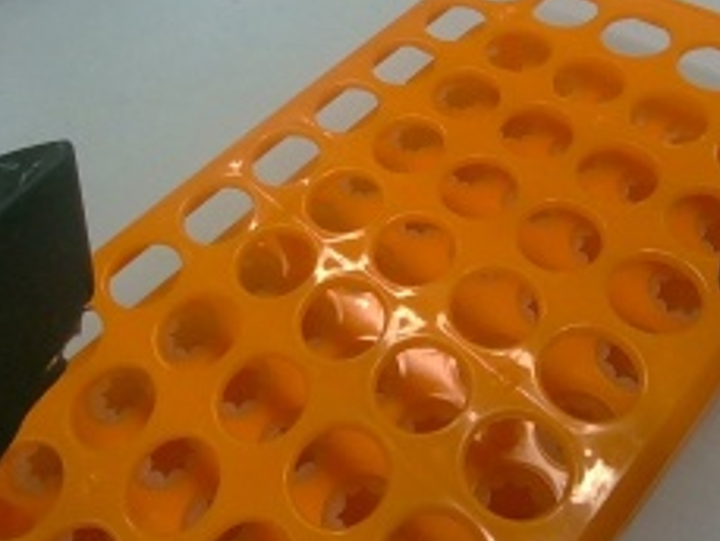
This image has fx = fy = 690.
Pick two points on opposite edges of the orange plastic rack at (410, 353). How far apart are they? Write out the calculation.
Real span ≈ 12.2 cm
Edge pixels: (198, 173), (637, 504)
Span in pixels = √((637 − 198)² + (504 − 173)²) = 550 px
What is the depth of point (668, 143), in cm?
15.9
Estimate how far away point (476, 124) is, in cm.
17.4
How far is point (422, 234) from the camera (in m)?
0.159
